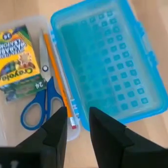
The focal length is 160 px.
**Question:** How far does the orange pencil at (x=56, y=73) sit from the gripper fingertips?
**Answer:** 17.3 cm.

